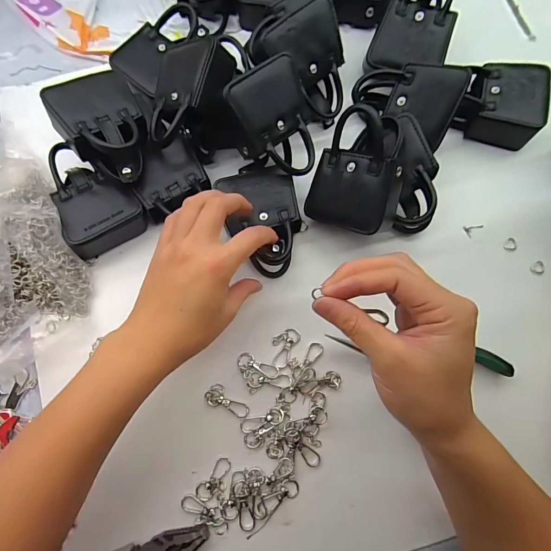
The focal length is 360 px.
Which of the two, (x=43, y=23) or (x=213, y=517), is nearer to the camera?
(x=213, y=517)

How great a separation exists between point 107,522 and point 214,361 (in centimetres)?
16.7

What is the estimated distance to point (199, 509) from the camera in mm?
285

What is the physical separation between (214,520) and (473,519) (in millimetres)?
195

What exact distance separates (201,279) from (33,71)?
376mm

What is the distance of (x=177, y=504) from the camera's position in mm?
286

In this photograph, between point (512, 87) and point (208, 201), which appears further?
point (512, 87)

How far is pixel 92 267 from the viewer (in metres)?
0.344

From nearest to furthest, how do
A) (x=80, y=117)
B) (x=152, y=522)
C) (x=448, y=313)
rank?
(x=448, y=313)
(x=152, y=522)
(x=80, y=117)

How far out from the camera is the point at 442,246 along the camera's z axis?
0.384m

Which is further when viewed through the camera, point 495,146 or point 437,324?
point 495,146

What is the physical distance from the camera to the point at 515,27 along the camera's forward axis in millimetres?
475

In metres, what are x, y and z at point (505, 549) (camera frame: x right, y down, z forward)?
(0.151, 0.183, 0.238)

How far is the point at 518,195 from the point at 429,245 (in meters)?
0.104

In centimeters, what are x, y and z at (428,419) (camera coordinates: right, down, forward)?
(9.0, 8.7, 21.6)

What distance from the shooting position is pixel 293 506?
0.956 feet

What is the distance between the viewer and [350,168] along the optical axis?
32.6 cm

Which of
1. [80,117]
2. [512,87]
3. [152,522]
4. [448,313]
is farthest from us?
[512,87]

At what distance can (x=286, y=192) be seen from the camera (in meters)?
0.350

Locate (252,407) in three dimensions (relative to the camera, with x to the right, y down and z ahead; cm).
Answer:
(-2.2, 12.1, 31.6)

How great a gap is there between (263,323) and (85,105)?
0.252 metres

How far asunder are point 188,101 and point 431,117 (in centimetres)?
22.6

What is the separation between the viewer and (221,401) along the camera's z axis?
31.5 cm
